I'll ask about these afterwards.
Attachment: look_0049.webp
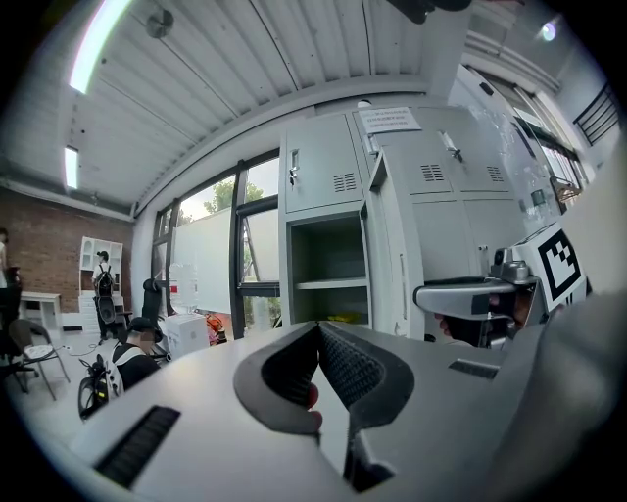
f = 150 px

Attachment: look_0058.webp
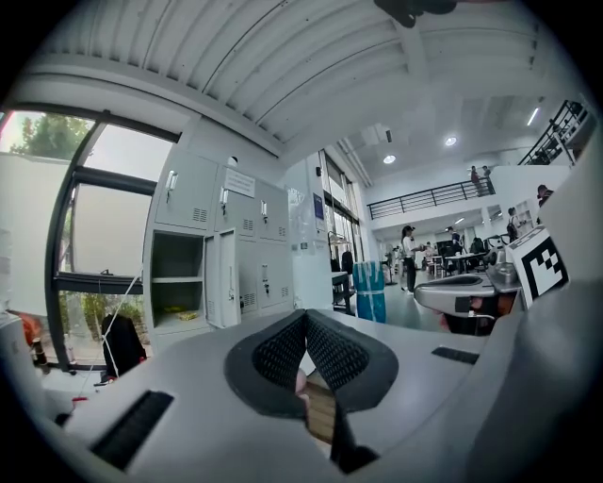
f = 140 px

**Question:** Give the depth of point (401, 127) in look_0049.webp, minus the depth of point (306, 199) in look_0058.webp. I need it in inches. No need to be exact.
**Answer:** -45 in

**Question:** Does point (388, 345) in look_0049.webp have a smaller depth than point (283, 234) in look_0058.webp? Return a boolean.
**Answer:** True

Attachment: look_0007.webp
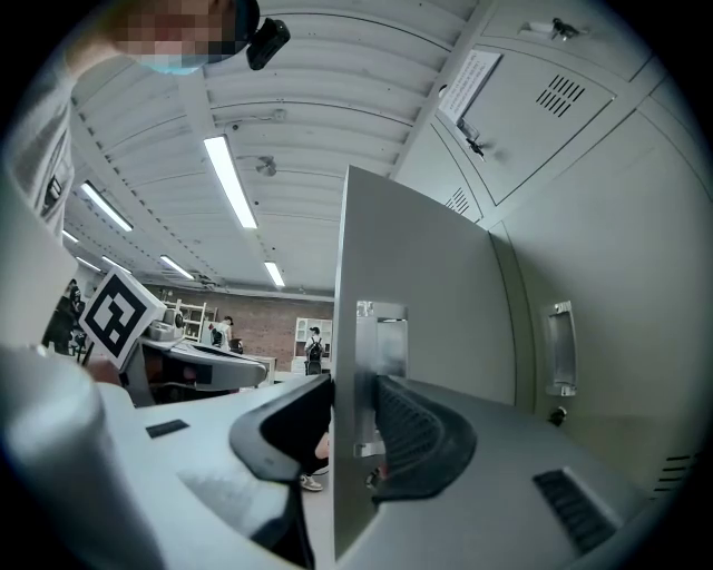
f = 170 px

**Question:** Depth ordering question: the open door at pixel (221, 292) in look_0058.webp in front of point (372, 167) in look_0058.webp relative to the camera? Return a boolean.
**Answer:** True

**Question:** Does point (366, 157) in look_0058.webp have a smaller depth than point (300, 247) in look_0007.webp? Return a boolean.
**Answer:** False

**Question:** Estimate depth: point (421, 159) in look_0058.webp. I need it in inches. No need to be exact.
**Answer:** 189 in

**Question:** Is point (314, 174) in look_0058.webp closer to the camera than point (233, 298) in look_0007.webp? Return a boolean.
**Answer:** True

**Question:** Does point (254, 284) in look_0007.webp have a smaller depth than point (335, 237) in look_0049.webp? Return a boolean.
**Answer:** False

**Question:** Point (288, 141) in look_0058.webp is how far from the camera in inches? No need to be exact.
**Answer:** 70 in

